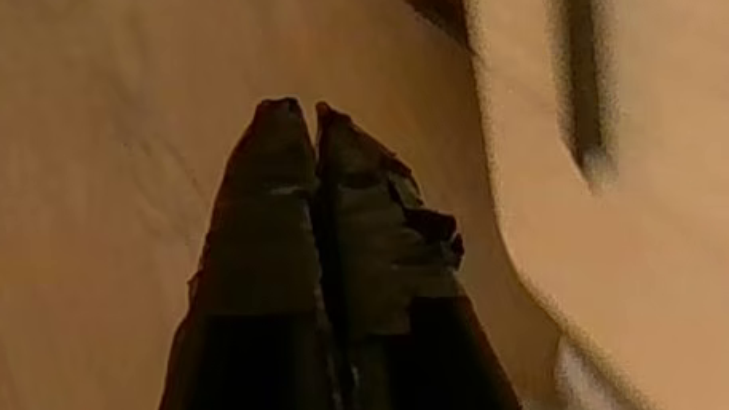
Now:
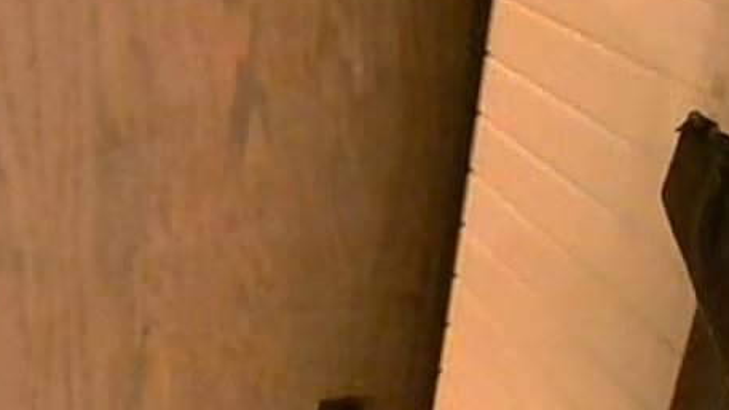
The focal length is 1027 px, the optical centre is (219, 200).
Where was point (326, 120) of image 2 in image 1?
out of view
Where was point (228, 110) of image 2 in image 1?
out of view
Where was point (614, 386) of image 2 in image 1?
out of view
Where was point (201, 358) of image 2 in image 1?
out of view
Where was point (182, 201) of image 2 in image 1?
out of view
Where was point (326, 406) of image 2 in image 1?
out of view
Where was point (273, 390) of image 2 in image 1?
out of view
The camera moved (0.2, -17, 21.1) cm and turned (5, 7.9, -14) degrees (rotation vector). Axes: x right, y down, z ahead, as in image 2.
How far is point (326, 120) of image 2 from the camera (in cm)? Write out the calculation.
In image 1: out of view, so can't triangulate
Estimated depth ~ 47.8 cm
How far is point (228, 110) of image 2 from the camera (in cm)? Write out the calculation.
In image 1: out of view, so can't triangulate
Estimated depth ~ 46.3 cm
